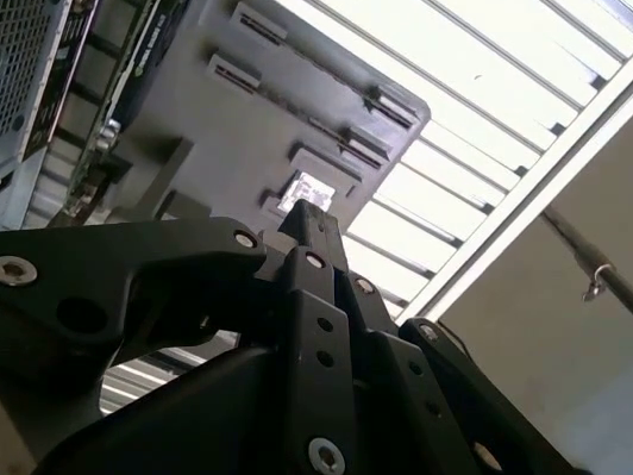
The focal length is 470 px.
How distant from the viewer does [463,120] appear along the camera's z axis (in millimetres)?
364

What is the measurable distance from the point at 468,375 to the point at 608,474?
228.9 centimetres

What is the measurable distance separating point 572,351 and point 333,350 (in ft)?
5.490

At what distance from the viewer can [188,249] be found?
0.316 feet

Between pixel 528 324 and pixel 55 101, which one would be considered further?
pixel 528 324

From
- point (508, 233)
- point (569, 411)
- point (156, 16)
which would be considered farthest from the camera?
point (569, 411)

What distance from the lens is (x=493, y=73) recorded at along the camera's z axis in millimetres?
347

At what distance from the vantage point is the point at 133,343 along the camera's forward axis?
0.090m

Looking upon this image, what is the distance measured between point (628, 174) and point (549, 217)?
14.87 inches

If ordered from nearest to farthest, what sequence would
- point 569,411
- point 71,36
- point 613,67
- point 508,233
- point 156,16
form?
point 156,16 < point 71,36 < point 613,67 < point 508,233 < point 569,411

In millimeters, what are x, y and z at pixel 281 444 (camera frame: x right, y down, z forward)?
(-5, 28, 63)

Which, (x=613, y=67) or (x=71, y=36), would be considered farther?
(x=613, y=67)

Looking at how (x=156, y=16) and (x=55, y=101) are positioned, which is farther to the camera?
(x=55, y=101)

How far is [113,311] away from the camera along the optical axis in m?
0.071

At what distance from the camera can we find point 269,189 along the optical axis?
379mm

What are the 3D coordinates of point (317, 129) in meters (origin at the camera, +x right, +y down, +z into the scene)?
(0.000, -0.081, 0.353)

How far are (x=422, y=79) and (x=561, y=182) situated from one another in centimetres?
14.6

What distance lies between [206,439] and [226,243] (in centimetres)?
5.0

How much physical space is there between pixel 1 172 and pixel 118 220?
11.8cm

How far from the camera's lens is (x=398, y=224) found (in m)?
0.409

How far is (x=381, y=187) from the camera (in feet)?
1.281

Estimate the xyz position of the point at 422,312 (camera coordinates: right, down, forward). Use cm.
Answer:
(10.3, 7.3, 46.0)

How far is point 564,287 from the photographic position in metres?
1.380
